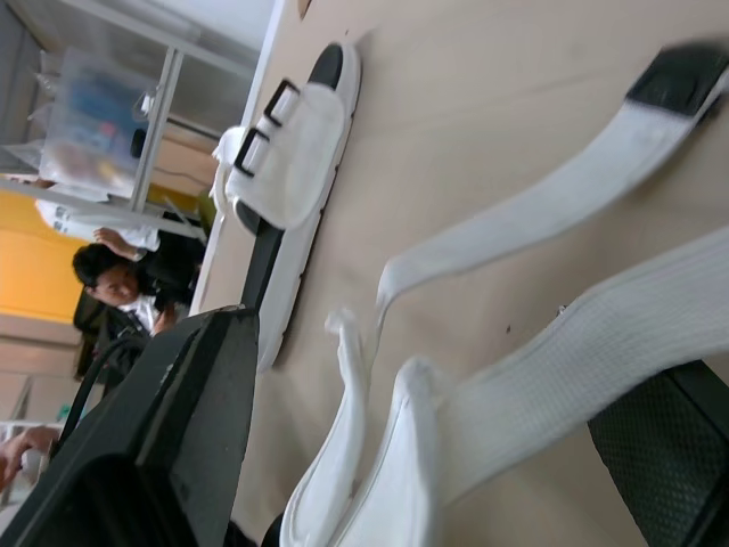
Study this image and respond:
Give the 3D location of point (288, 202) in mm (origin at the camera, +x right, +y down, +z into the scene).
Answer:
(-55, -54, 327)

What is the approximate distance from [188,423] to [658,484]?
70mm

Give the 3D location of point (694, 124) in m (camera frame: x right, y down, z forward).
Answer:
(0.082, -0.037, 0.107)

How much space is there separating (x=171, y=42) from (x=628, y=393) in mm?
1188

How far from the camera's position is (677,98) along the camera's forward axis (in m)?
0.111

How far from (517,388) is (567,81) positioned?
11.7 cm

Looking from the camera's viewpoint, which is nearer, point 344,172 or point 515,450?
point 515,450

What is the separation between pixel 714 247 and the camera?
0.076 m

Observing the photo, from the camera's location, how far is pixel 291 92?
317mm

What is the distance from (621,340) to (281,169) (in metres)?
0.285

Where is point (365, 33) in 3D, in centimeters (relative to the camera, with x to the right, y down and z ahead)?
(0.2, -19.6, 35.6)

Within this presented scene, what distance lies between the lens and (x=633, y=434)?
0.230 feet

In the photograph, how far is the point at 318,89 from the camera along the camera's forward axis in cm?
32.2

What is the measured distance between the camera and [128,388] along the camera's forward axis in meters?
0.063

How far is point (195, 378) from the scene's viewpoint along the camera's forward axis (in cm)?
6.6

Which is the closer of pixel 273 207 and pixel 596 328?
pixel 596 328

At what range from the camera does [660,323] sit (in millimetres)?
70

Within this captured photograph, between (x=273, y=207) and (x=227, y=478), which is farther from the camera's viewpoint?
(x=273, y=207)

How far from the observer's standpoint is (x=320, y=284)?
307 millimetres
